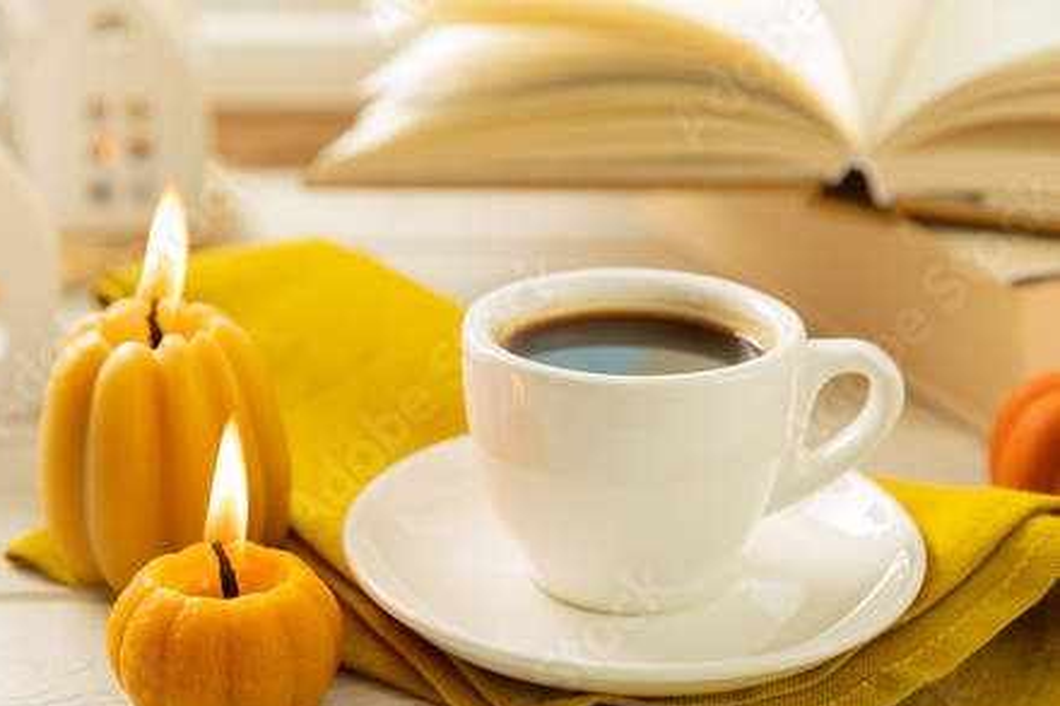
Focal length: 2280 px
Distance of the white saucer from the lens?
523 mm
Please estimate how far the white coffee cup located at (656, 437) lies from the white saucer located at (644, 654).
50 mm
how far away is the large pumpkin candle located at (155, 422) from the camera in this shot
565 mm
What depth would a depth sensor at the camera report for the cup rim?
571 mm
